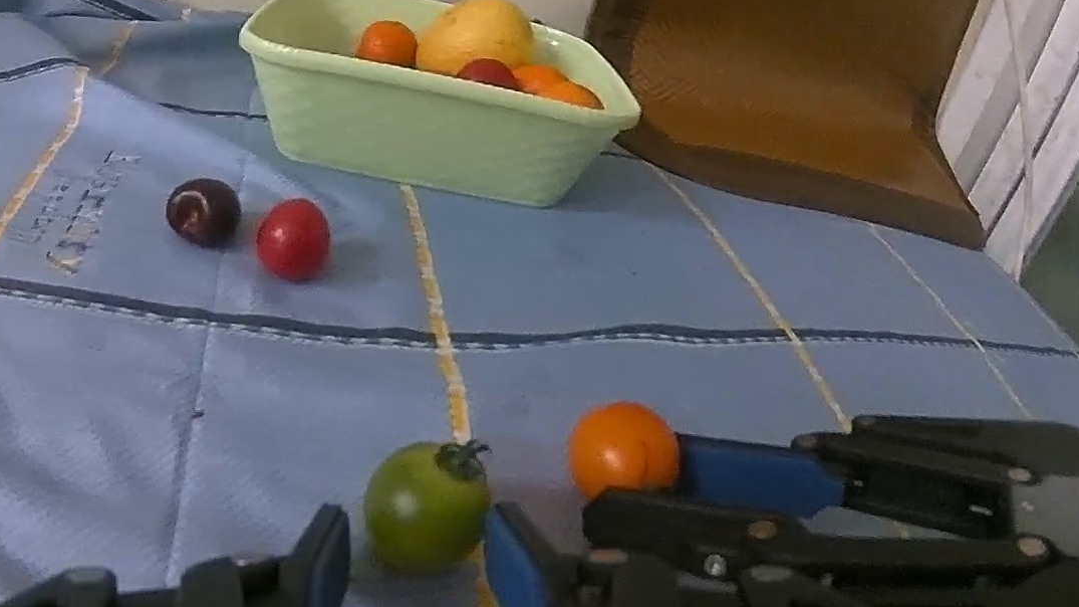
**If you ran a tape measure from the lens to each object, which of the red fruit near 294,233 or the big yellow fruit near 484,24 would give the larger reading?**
the big yellow fruit

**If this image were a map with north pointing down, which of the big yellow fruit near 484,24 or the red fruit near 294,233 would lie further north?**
the red fruit

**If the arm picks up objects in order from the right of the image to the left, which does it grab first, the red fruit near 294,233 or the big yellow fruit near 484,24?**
the big yellow fruit

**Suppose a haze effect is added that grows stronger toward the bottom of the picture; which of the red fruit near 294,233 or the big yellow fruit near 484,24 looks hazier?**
the red fruit

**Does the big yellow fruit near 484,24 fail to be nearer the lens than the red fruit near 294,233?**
yes

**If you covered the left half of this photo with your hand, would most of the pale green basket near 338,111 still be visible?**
no

